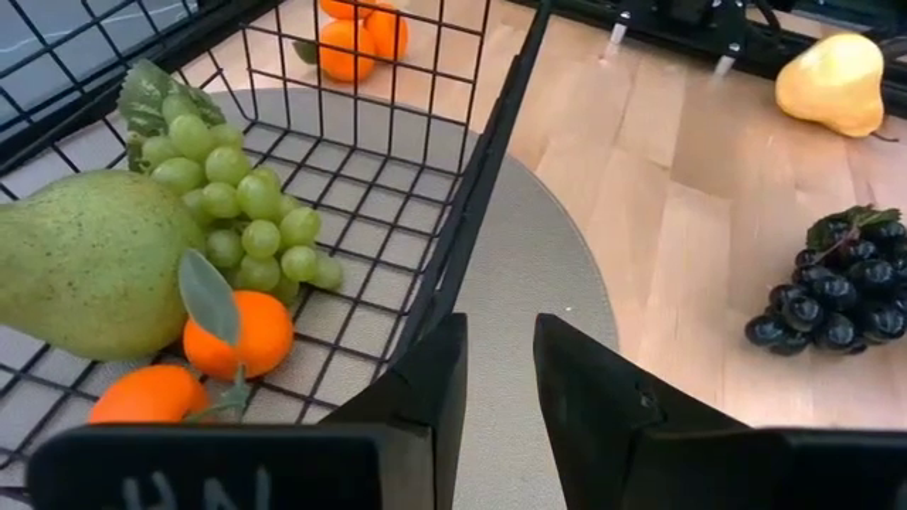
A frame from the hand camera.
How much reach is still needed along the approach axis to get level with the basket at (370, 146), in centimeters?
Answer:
around 27.1 cm
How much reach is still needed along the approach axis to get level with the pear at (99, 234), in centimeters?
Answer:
around 6.9 cm
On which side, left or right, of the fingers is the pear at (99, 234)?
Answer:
left
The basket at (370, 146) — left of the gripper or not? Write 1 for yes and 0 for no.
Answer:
1
